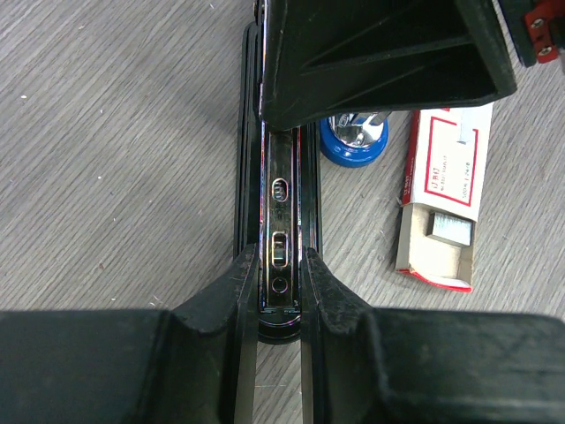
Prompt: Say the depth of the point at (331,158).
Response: Roughly 174mm.

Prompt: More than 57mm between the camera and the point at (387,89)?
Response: Yes.

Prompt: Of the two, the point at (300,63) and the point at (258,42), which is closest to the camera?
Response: The point at (300,63).

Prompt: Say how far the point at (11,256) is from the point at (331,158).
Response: Roughly 152mm.

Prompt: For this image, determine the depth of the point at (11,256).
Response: Roughly 150mm.

